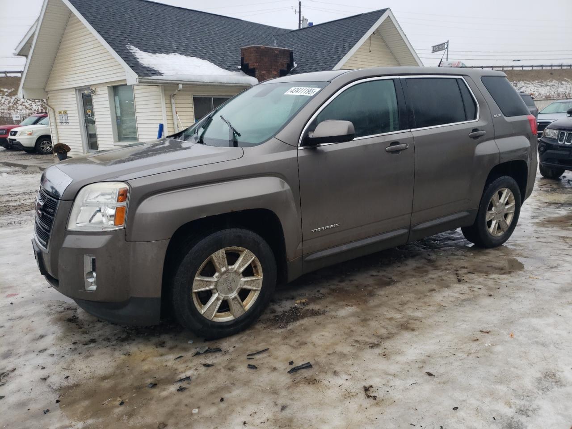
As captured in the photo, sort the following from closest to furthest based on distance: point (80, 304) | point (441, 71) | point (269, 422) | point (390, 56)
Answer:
point (269, 422) < point (80, 304) < point (441, 71) < point (390, 56)

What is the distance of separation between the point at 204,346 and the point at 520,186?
4.10 metres

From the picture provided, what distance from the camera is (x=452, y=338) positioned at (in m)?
3.19

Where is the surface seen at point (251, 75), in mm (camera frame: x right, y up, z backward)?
(-1156, 4632, -14953)

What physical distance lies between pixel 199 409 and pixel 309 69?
47.0 ft

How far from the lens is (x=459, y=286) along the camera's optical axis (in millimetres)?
4137

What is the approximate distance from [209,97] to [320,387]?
42.8ft

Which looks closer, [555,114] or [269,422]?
[269,422]

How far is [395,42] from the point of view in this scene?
1703cm

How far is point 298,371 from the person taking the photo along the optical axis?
2861 mm

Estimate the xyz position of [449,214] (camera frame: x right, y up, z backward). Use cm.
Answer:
(165, 0, -451)

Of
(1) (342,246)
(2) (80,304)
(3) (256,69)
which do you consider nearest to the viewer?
(2) (80,304)

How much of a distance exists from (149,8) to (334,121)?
15572mm

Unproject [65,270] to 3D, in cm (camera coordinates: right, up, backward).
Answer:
(-144, -36, -293)

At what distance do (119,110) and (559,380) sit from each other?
15.2 metres

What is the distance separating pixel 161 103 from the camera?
1330cm

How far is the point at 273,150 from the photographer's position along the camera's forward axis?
3.34 metres

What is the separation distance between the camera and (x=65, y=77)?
16.8 m

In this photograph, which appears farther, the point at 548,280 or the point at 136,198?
the point at 548,280

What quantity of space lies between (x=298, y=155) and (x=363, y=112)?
2.74 ft

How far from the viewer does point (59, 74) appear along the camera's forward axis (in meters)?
17.1

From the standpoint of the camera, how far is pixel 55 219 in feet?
9.64
